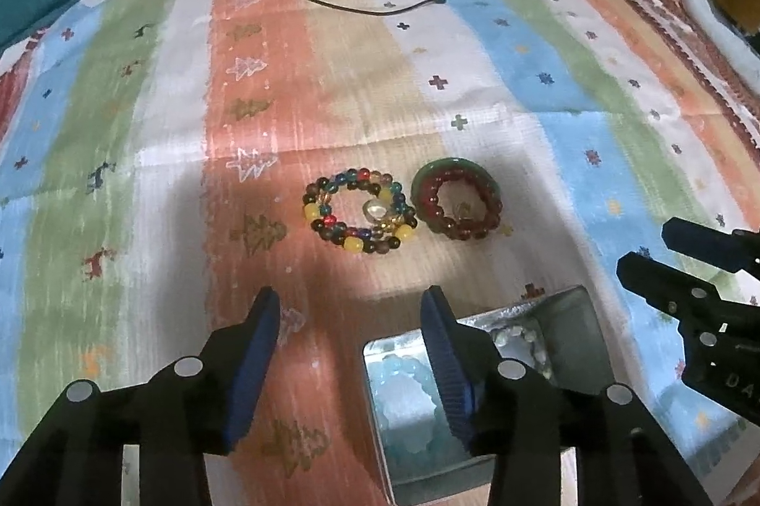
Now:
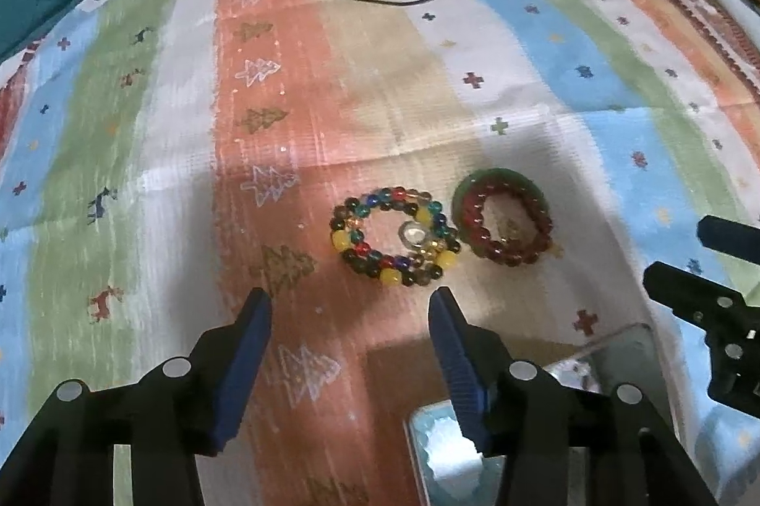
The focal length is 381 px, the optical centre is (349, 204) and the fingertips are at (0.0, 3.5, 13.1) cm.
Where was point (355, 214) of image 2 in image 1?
[325, 190]
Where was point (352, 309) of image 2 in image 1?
[318, 270]
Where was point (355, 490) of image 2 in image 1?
[316, 435]
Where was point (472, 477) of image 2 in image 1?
[425, 430]
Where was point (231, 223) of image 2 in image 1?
[216, 196]
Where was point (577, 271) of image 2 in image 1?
[524, 247]
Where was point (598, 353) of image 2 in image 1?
[543, 319]
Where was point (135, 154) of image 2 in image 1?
[133, 134]
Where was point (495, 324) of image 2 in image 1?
[447, 290]
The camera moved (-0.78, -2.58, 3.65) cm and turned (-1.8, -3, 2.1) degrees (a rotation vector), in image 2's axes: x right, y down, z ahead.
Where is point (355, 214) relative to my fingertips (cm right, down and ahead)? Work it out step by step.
Same point in image 1: (325, 190)
Lens distortion: small
Corrected for the turn = (325, 190) rotated by (1.8, 3, -2.1) degrees = (344, 179)
Parallax in y = 179 − 214 = -35 px
Pixels from centre = 179 − 204 = -25 px
Depth = (focal length × move down − pixels from centre × move ahead) / parallax = (381 × (-2.58) − (-25) × 3.65) / (-35) = (-982.98 − (-91.25)) / (-35) = -891.73 / (-35) = 25.5 cm
Right of the camera = (x − centre x) × depth / focal length = (355 − 349) × 25.5 / 381 = 0.4 cm
Down from the camera = (y − centre y) × depth / focal length = (214 − 204) × 25.5 / 381 = 0.7 cm
Offset = (right, down, depth) − fingertips = (0.4, 0.7, 25.5) − (0.0, 3.5, 13.1) = (0.4, -2.8, 12.4) cm
Between the fingers? no
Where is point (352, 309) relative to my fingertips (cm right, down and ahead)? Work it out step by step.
Same point in image 1: (318, 270)
Lens distortion: small
Corrected for the turn = (318, 270) rotated by (1.8, 3, -2.1) degrees = (340, 258)
Parallax in y = 258 − 309 = -51 px
Pixels from centre = 258 − 204 = 54 px
Depth = (focal length × move down − pixels from centre × move ahead) / parallax = (381 × (-2.58) − 54 × 3.65) / (-51) = (-982.98 − 197.1) / (-51) = -1180.08 / (-51) = 23.1 cm
Right of the camera = (x − centre x) × depth / focal length = (352 − 349) × 23.1 / 381 = 0.2 cm
Down from the camera = (y − centre y) × depth / focal length = (309 − 204) × 23.1 / 381 = 6.4 cm
Offset = (right, down, depth) − fingertips = (0.2, 6.4, 23.1) − (0.0, 3.5, 13.1) = (0.2, 2.9, 10.0) cm
Between the fingers? no
